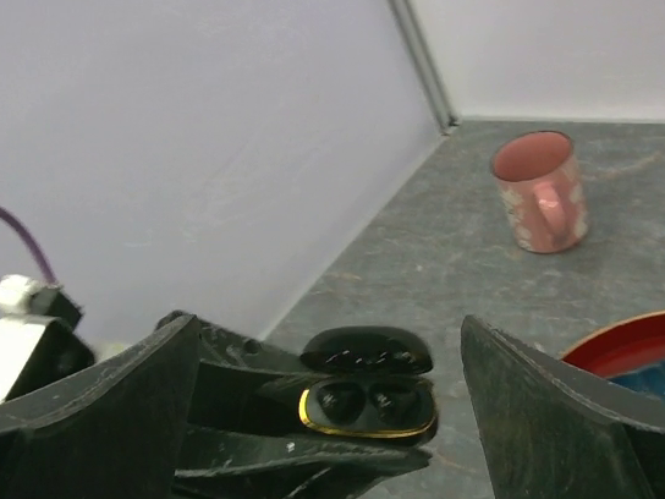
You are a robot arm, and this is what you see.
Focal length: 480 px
<question>Can you tell me the distance from the gripper's fingers to the red plate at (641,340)?
A: 408 mm B: 269 mm</question>
<answer>A: 408 mm</answer>
